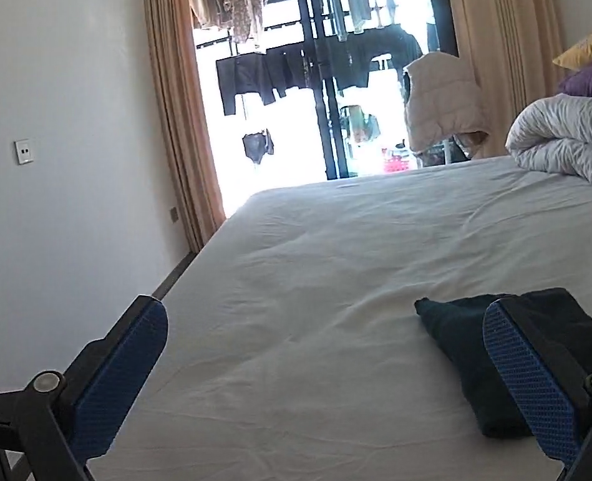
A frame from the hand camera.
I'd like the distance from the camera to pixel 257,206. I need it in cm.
About 158 cm from the camera.
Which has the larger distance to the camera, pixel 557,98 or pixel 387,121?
Pixel 387,121 is further away.
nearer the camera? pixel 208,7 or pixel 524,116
Pixel 524,116 is in front.
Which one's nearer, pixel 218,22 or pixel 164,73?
I'd say pixel 164,73.
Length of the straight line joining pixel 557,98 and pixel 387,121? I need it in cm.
approx 203 cm
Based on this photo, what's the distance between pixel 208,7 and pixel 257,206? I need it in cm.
Roughly 205 cm in a straight line.
